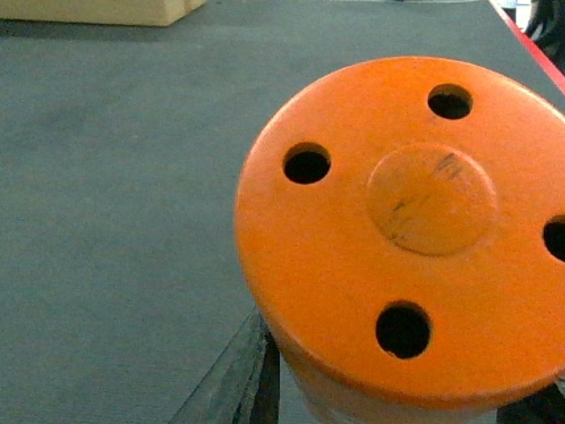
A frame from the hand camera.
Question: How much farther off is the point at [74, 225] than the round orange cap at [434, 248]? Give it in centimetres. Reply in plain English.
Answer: 48.0 centimeters.

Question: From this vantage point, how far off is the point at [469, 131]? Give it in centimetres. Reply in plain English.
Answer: That's 6.5 centimeters.

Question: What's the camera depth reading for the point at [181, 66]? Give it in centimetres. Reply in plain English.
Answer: The point at [181, 66] sits about 95.0 centimeters away.

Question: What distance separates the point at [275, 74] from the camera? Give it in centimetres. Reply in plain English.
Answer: Depth: 91.3 centimeters.

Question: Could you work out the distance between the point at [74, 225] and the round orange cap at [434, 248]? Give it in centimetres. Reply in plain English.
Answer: Looks like 52.9 centimeters.

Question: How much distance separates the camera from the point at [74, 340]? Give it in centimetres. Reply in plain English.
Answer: 41.3 centimeters or so.

